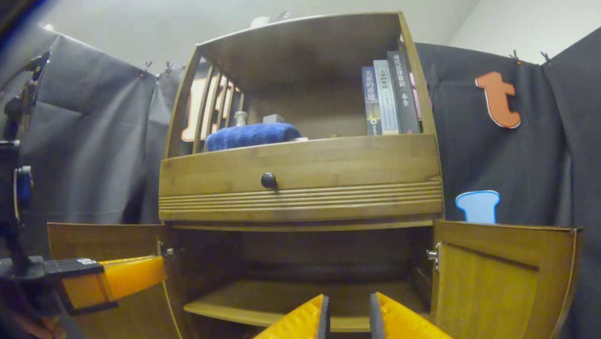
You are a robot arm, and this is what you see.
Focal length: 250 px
* **estimated depth of point (301, 250):** 67 cm
* **point (391, 62) vs point (306, 198) nearer camera:** point (306, 198)
* **point (348, 286) camera range:** 56 cm
* **point (494, 119) camera range:** 65 cm
* **measured distance point (348, 286) to point (364, 201):** 36 cm
* **point (364, 201) camera range:** 35 cm
* **true distance point (391, 62) to point (306, 198):** 43 cm
